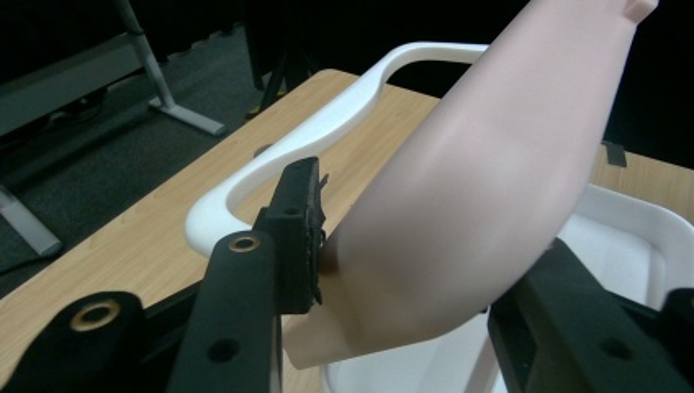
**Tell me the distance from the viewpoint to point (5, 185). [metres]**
roughly 1.427 m

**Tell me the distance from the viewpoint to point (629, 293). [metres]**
roughly 0.225 m

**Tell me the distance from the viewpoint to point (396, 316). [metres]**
roughly 0.078 m

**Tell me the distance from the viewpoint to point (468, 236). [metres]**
roughly 0.066 m

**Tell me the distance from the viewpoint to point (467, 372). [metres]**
roughly 0.198 m

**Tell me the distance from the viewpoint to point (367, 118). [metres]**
roughly 0.552 m

